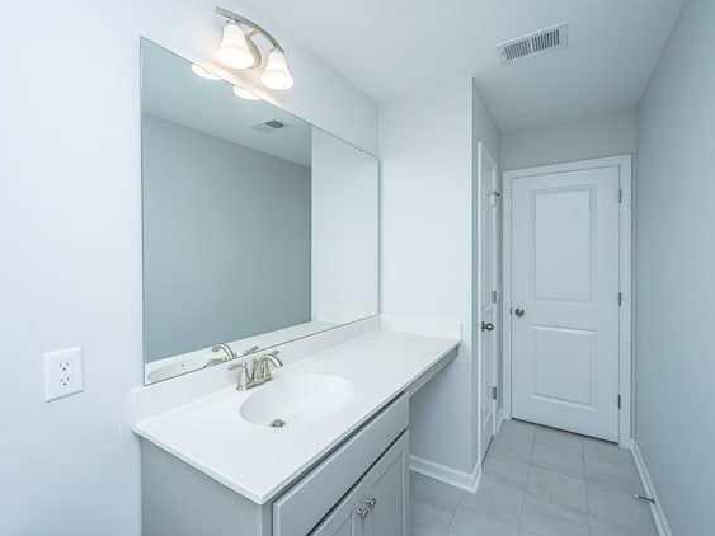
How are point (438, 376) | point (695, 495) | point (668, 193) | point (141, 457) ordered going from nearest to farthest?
point (141, 457) < point (695, 495) < point (668, 193) < point (438, 376)

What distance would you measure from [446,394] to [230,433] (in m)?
1.46

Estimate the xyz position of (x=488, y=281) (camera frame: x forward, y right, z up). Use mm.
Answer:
(2389, 906, -93)

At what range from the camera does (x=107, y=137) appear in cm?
98

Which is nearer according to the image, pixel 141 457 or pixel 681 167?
pixel 141 457

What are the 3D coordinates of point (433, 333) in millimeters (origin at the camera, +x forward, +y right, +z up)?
(2107, 465, -401)

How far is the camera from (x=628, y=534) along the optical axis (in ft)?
5.51

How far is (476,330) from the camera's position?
2.08 meters

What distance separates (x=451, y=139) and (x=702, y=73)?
1.05m

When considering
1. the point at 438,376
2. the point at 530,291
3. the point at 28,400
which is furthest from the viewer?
the point at 530,291

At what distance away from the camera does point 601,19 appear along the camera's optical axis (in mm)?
1518

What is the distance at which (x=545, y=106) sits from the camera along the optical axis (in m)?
2.36

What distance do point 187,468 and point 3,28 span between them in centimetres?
116

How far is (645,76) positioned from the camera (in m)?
1.99

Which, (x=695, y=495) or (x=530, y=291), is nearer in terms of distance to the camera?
(x=695, y=495)

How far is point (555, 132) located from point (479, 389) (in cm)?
204

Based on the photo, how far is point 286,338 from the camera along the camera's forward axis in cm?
160

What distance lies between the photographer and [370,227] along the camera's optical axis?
2.23 metres

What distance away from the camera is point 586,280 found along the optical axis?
2.58 meters

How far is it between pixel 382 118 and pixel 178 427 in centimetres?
208

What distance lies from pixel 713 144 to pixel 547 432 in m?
2.29

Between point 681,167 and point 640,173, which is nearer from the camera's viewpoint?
point 681,167

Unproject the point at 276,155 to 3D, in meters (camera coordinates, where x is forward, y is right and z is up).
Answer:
(1.59, -0.38, 0.52)
